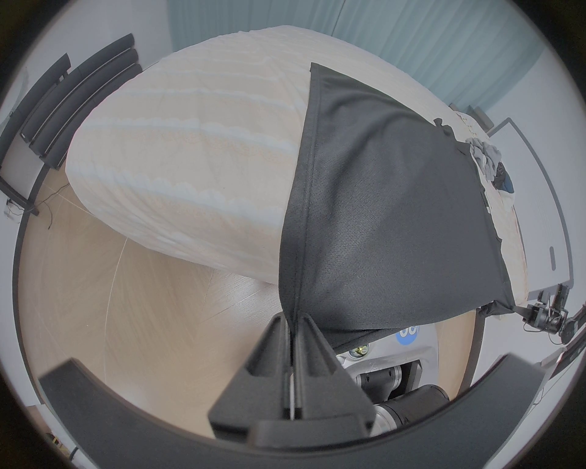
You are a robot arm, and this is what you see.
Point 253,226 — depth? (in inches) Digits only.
5.6
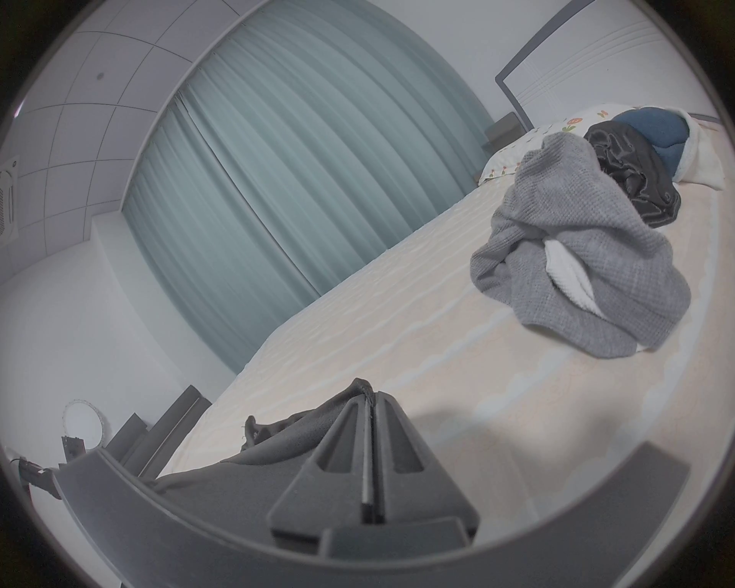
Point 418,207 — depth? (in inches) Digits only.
44.9
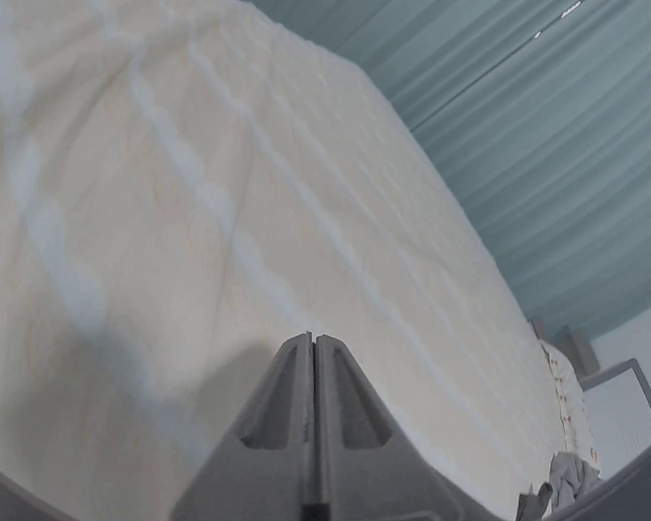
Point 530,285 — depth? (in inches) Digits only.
50.7
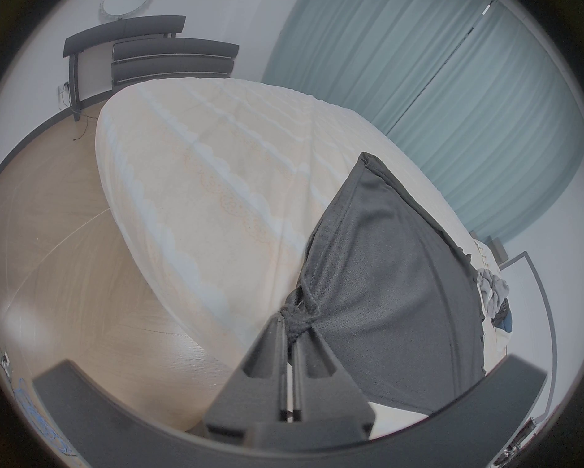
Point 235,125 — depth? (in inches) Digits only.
7.4
